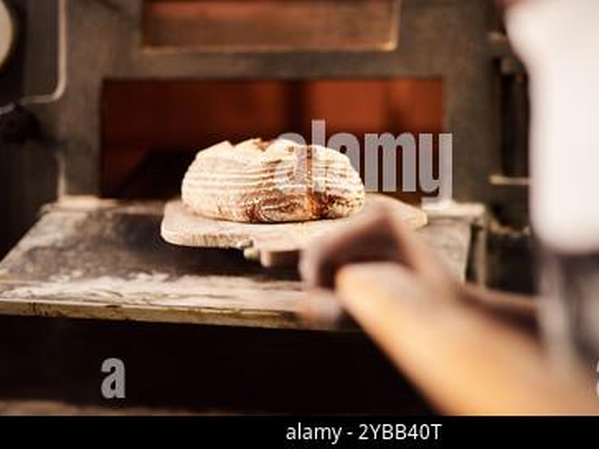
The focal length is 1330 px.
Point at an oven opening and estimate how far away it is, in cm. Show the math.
Pixel: (256, 113)
Edges: (104, 136), (441, 113)
Size in the image = √((441 - 104)² + (136 - 113)²) = 338 px
Real size ≈ 66.8 cm
Distance = focal length × real size / size in the image = 1330 × 66.8 / 338 = 262.9 cm
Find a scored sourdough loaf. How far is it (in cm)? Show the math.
Pixel: (271, 182)
Edges: (183, 180), (363, 187)
Size in the image = √((363 - 183)² + (187 - 180)²) = 180 px
Real size ≈ 23.5 cm
Distance = focal length × real size / size in the image = 1330 × 23.5 / 180 = 173.6 cm
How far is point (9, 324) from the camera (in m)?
2.04
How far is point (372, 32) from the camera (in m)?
1.92
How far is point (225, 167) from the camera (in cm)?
174.7
